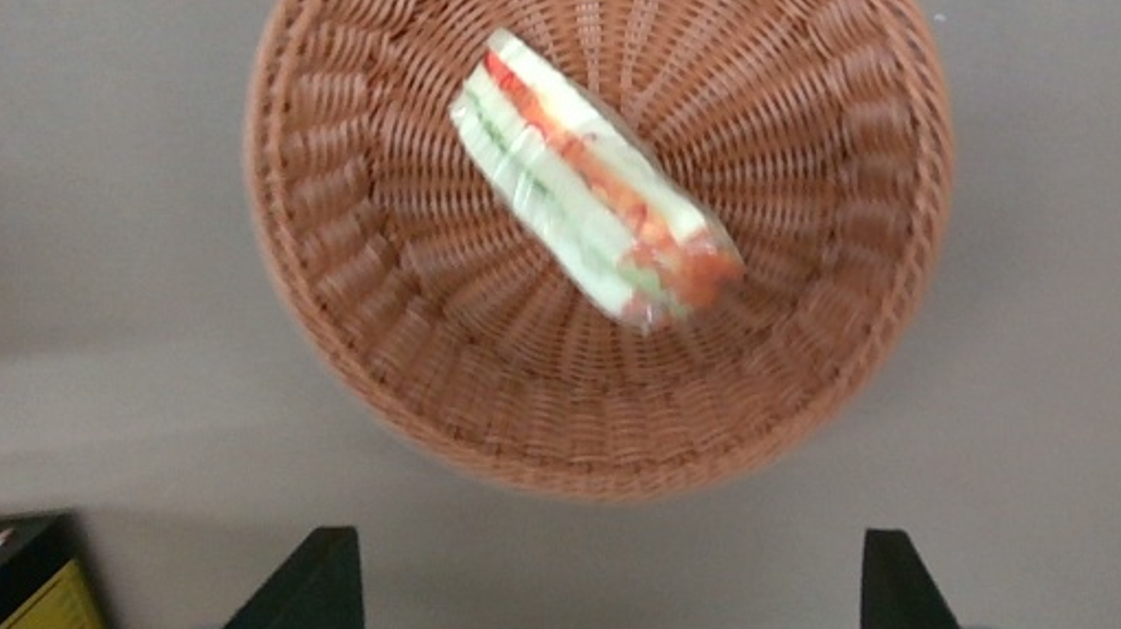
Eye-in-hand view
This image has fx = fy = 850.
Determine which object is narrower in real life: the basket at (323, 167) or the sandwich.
the sandwich

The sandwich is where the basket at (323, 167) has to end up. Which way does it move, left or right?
right

